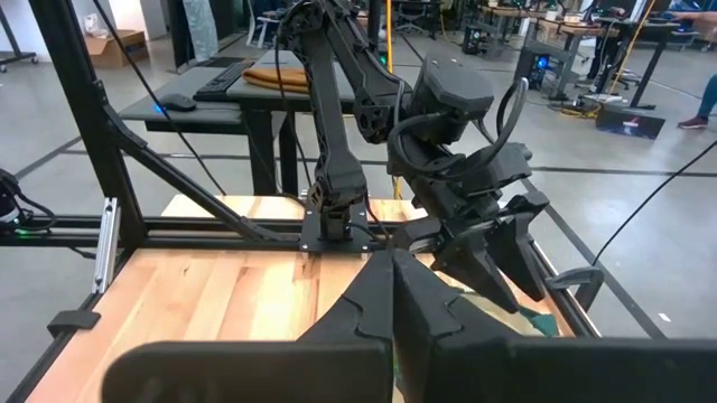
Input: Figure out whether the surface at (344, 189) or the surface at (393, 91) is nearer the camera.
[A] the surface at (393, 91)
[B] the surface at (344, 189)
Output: A
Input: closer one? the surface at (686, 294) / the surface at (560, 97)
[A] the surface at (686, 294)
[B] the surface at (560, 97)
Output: A
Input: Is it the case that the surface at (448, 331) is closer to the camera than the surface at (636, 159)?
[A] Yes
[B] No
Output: A
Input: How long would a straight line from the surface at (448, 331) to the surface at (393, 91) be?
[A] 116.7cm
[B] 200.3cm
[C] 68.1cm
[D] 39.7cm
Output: D
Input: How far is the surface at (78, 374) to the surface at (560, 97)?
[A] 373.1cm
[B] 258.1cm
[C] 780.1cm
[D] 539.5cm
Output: D
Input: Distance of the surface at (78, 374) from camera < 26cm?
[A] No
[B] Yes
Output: A
